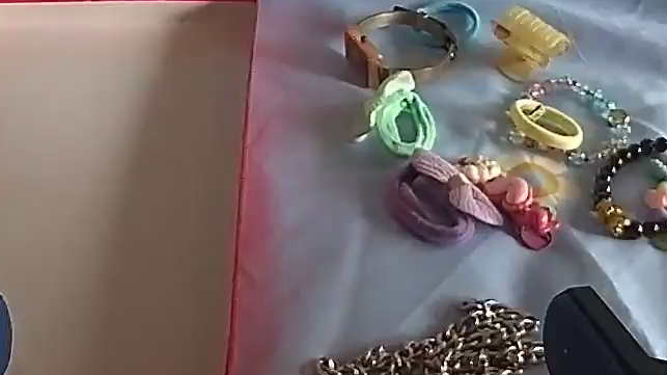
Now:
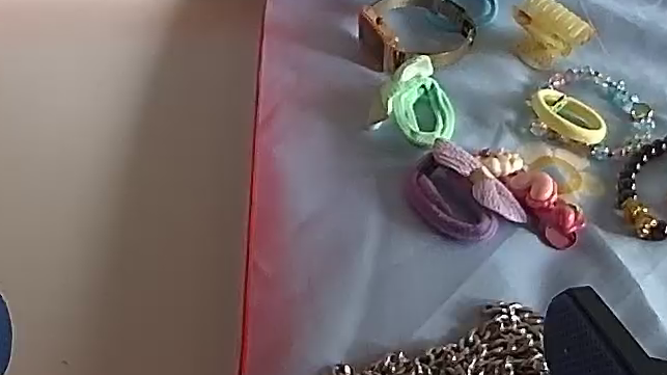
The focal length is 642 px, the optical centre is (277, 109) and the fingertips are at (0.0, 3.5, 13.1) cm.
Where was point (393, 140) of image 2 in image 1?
[376, 151]
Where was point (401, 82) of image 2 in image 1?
[384, 97]
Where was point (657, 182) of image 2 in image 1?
[631, 184]
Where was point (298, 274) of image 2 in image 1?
[284, 278]
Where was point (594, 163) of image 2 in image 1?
[571, 168]
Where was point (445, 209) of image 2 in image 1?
[424, 214]
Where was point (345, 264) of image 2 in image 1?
[330, 267]
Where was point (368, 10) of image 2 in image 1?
[353, 30]
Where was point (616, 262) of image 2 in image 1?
[590, 260]
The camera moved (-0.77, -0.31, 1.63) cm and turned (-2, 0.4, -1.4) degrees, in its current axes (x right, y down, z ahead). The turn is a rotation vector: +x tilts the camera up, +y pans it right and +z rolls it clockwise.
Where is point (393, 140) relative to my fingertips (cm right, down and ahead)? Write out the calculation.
In image 1: (376, 151)
Lens distortion: small
With the camera's turn undone = (376, 151) rotated by (2, -0.4, 1.4) degrees = (370, 131)
Disparity in x = 370 - 393 = -23 px
Pixels from centre = 370 - 277 = 93 px
Depth = (focal length * move right - pixels from centre * move ahead) / disparity = (642 * (-0.77) - 93 * 1.63) / (-23) = (-494.34 - 151.59) / (-23) = -645.93 / (-23) = 28.1 cm
Right of the camera = (x - centre x) * depth / focal length = (393 - 277) * 28.1 / 642 = 5.1 cm
Down from the camera = (y - centre y) * depth / focal length = (140 - 109) * 28.1 / 642 = 1.4 cm
From the fingertips = (right, down, depth) - fingertips = (5.1, 1.4, 28.1) - (0.0, 3.5, 13.1) = (5.1, -2.1, 15.0) cm
Would closing now pinch that exact spot? no
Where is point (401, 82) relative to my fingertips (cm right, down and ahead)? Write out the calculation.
In image 1: (384, 97)
Lens distortion: too large to triangulate
Depth by eye ≈ 28.8 cm
Right of the camera = (x - centre x) * depth / focal length = (401 - 277) * 28.8 / 642 = 5.6 cm
Down from the camera = (y - centre y) * depth / focal length = (82 - 109) * 28.8 / 642 = -1.2 cm
From the fingertips = (right, down, depth) - fingertips = (5.6, -1.2, 28.8) - (0.0, 3.5, 13.1) = (5.6, -4.7, 15.7) cm
Would closing now pinch that exact spot? no
